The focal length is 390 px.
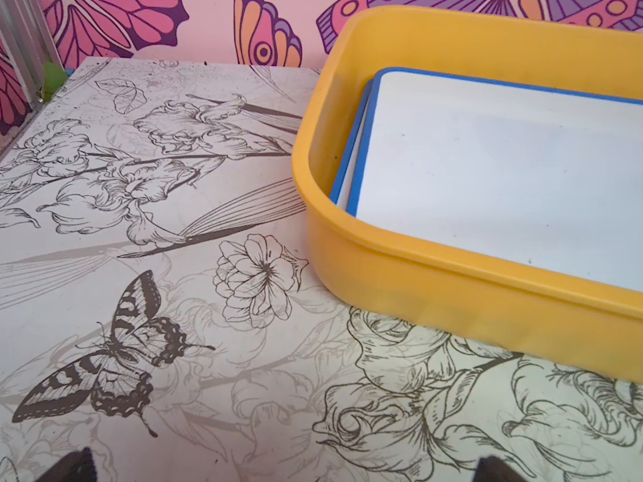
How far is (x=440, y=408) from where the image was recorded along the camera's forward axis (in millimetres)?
184

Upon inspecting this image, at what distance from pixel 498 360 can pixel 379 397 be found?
0.219 ft

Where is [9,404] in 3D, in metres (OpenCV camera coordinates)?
(-0.143, 0.071, 0.161)

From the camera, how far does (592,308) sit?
0.154 m

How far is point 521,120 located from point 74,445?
1.050ft

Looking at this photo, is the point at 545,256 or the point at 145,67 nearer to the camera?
the point at 545,256

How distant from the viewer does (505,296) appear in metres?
0.161

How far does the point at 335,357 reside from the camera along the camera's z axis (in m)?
0.195

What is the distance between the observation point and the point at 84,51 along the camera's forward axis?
40.0 cm

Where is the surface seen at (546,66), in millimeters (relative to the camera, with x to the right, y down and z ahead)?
(168, -123, 317)

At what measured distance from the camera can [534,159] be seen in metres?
0.259

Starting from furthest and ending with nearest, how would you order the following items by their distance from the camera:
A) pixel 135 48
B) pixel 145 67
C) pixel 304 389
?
pixel 135 48
pixel 145 67
pixel 304 389

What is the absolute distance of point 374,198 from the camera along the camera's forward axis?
0.222 m

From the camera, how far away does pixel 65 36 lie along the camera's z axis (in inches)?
15.38

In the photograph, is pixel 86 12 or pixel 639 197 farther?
pixel 86 12

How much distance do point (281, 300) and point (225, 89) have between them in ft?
0.757

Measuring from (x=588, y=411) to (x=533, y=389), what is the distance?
24mm
